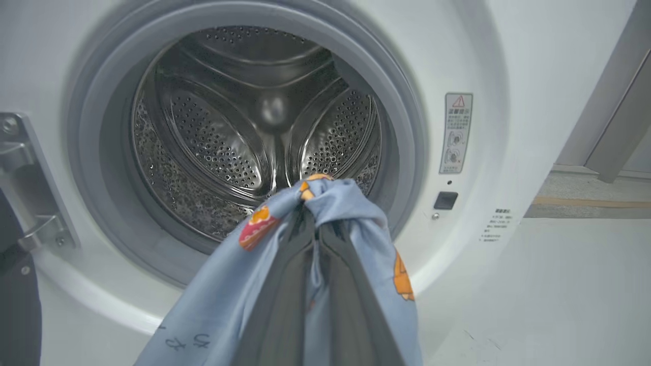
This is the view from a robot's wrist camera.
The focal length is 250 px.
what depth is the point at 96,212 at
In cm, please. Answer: 22.7 centimetres
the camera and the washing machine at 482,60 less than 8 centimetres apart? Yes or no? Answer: no
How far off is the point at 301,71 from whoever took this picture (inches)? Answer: 20.4 inches
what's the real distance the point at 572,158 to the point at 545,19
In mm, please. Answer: 2049 millimetres
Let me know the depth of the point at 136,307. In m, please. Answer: 0.294 metres
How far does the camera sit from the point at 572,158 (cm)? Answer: 159.5 centimetres
